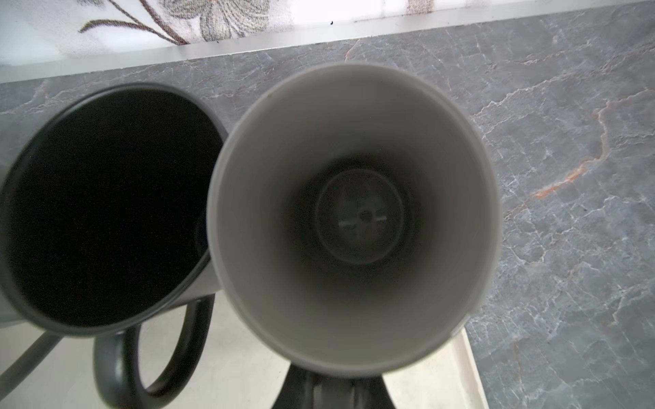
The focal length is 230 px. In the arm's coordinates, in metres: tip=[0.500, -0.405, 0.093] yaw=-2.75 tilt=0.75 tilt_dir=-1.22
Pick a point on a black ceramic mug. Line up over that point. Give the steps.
Black ceramic mug: pixel (105, 254)
Going straight down, the gripper lands at: (330, 306)
Error right in the picture ≈ -0.106 m
Error up in the picture ≈ 0.030 m
Picture right, in the arm's axes = (cos(yaw), sin(yaw)) = (cos(-2.75), sin(-2.75)) = (-0.924, -0.382)
Picture up, in the arm's axes = (-sin(yaw), cos(yaw)) = (0.382, -0.924)
Move = error right · picture right + error up · picture up = -0.106 · (-0.924, -0.382) + 0.030 · (0.382, -0.924) = (0.109, 0.013) m
New position = tip + move = (0.500, -0.405) + (0.109, 0.013) = (0.609, -0.392) m
Distance to move = √(0.109² + 0.013²) = 0.110 m
Lined up to begin with (within 0.02 m)? 0.110 ≥ 0.02, so no
